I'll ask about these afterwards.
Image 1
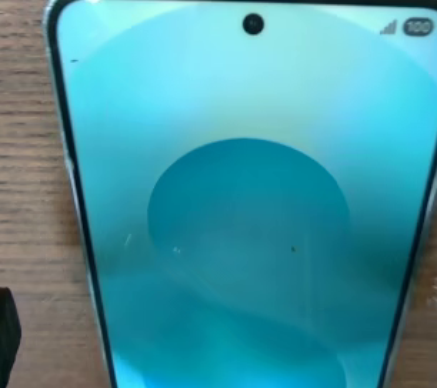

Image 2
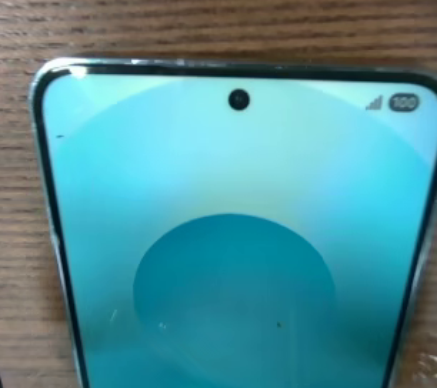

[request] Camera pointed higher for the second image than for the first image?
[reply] yes
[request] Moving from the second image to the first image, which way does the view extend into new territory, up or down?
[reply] down
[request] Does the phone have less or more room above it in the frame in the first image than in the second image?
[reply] less
